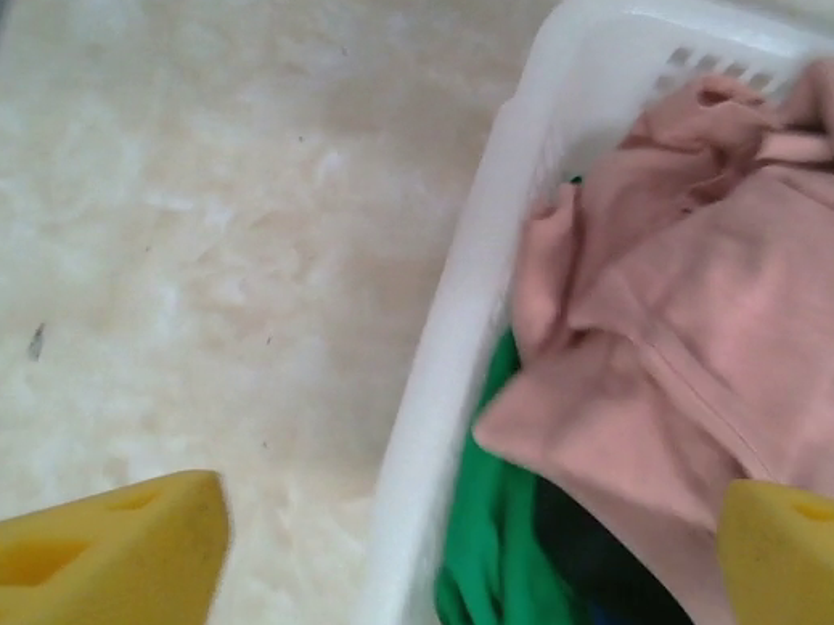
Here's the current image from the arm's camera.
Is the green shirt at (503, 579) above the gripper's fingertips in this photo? no
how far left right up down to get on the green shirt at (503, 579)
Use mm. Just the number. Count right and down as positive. 10, 102
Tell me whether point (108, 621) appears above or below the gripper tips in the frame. below
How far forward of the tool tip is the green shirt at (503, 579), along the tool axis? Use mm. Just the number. 69
